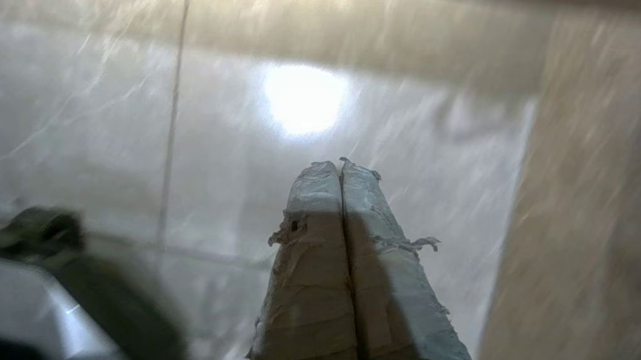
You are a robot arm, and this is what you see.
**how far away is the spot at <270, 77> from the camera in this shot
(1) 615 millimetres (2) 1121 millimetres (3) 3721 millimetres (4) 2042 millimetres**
1

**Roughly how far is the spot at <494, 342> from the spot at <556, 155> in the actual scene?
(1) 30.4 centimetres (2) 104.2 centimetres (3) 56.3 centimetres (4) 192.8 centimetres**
1

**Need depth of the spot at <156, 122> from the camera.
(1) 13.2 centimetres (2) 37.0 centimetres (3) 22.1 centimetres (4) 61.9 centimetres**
4

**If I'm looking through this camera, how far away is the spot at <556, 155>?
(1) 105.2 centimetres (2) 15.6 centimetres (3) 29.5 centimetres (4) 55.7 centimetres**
4

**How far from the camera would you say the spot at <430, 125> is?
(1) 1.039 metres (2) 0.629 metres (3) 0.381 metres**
2

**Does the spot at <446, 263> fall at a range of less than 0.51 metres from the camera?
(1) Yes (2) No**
2

